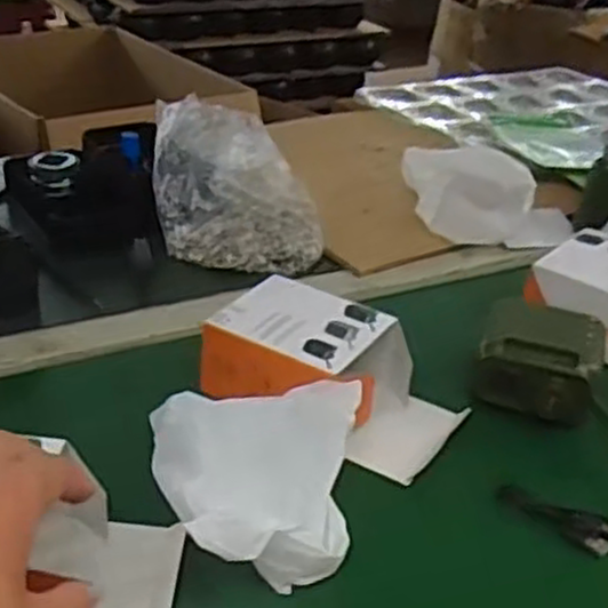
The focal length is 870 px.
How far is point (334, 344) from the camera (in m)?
0.600
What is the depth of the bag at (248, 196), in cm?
86.8
